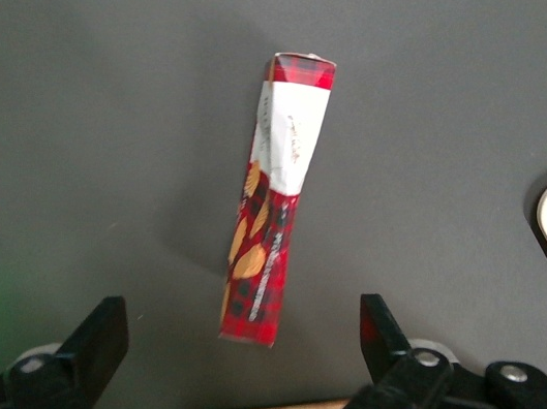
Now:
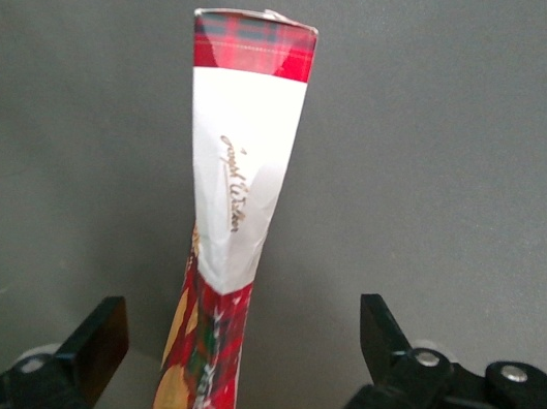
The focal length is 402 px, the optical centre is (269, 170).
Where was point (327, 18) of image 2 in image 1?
[333, 48]
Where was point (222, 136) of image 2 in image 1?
[289, 116]
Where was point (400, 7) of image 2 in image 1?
[379, 43]
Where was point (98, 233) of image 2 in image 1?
[180, 187]
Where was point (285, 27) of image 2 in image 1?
[320, 62]
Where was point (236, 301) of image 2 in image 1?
[292, 201]
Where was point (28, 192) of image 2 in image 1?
[135, 159]
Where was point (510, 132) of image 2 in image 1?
[448, 122]
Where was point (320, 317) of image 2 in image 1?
[326, 244]
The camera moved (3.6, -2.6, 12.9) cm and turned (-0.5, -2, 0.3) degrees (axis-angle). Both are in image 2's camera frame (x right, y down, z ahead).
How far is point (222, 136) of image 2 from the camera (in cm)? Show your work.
Match in image 1: (289, 116)
Lens distortion: small
With the camera's turn undone = (289, 116) rotated by (0.5, 2, -0.3) degrees = (303, 112)
Disparity in x = 303 - 222 = 81 px
Pixels from centre = 303 - 269 = 34 px
Depth = (focal length * move right - pixels from centre * move ahead) / disparity = (402 * 3.6 - 34 * 12.9) / 81 = (1447.2 - 438.6) / 81 = 1008.6 / 81 = 12.5 cm
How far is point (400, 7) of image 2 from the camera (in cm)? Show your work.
Match in image 1: (379, 43)
Lens distortion: small
With the camera's turn undone = (379, 43) rotated by (0.5, 2, -0.3) degrees = (394, 37)
Disparity in y = 37 - 7 = 30 px
Pixels from centre = 37 - 170 = -133 px
Depth = (focal length * move down - pixels from centre * move ahead) / disparity = (402 * (-2.6) - (-133) * 12.9) / 30 = (-1045.2 - (-1715.7)) / 30 = 670.5 / 30 = 22.4 cm
